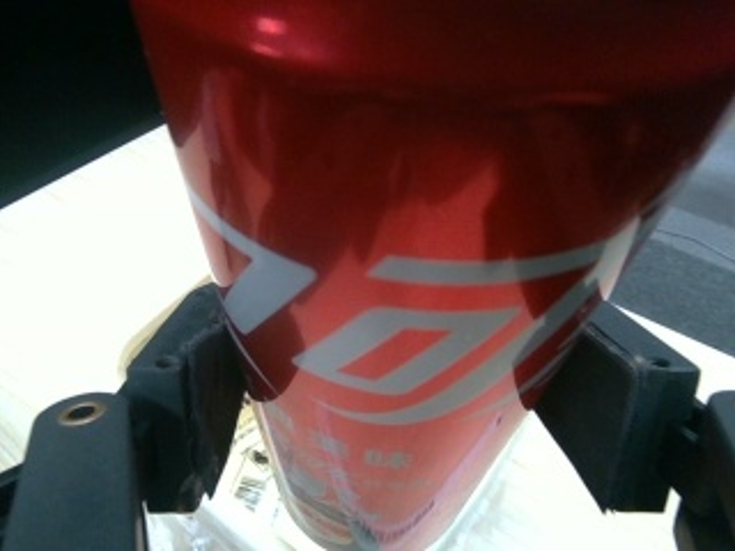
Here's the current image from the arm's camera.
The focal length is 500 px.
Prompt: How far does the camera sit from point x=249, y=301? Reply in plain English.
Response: I'd estimate 6.0 centimetres.

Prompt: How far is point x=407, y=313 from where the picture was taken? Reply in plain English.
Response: Point x=407, y=313 sits about 5.2 centimetres away.

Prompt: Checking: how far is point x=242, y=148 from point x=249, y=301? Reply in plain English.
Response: About 2.2 centimetres, straight-line.

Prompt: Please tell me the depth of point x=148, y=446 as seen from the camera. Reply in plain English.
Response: Looks like 6.8 centimetres.

